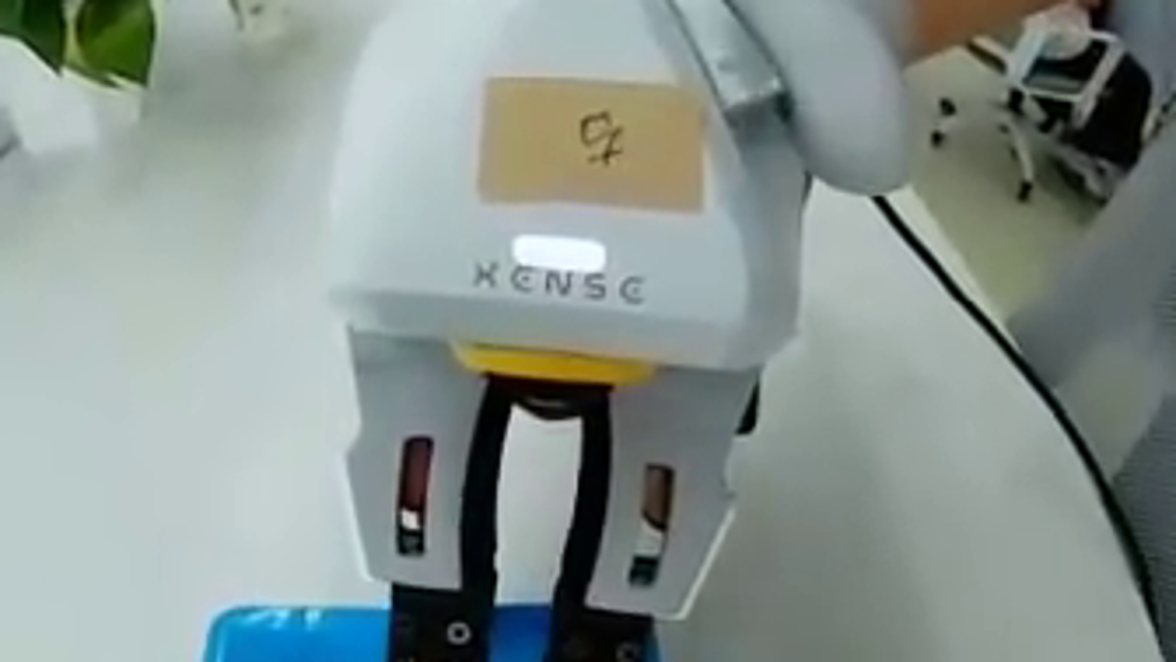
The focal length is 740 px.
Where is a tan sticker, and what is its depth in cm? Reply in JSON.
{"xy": [568, 138], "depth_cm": 8.2}
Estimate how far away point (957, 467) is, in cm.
27.8
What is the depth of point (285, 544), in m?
0.262
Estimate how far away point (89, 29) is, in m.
0.394
